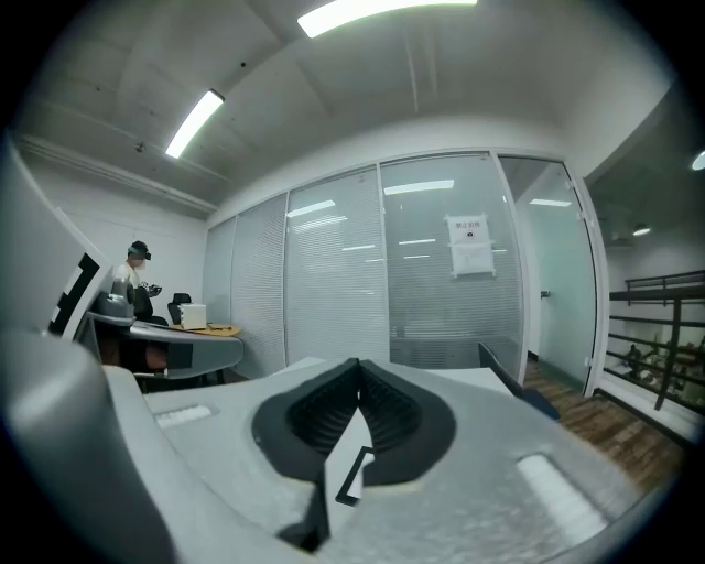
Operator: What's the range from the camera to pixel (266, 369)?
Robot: roughly 1.85 m
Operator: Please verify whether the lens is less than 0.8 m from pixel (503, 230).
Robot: no
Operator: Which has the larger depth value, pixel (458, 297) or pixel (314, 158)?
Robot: pixel (314, 158)
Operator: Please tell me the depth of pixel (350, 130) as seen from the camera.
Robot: roughly 1.70 m
